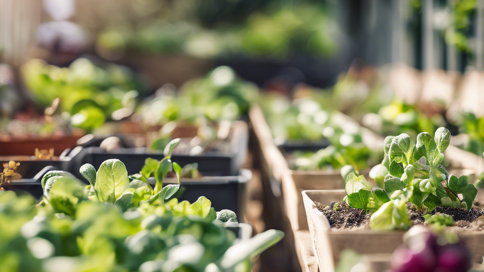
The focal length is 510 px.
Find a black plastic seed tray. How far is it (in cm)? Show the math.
Position in the image: (188, 189)
Edge pixels: (8, 183), (246, 191)
Apparent size = √((246 − 8)² + (191 − 183)²) = 238 px
Actual size ≈ 34.6 cm
Distance from the camera = focal length × actual size ÷ apparent size = 510 × 34.6 ÷ 238 = 74.1 cm
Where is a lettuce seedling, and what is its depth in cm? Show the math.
Position in the image: (408, 181)
Edge pixels: (346, 200), (466, 176)
Apparent size = √((466 − 346)² + (200 − 176)²) = 122 px
Actual size ≈ 13.8 cm
Distance from the camera = focal length × actual size ÷ apparent size = 510 × 13.8 ÷ 122 = 57.7 cm
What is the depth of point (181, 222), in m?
0.493
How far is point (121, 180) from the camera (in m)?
0.571
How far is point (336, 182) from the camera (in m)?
0.748
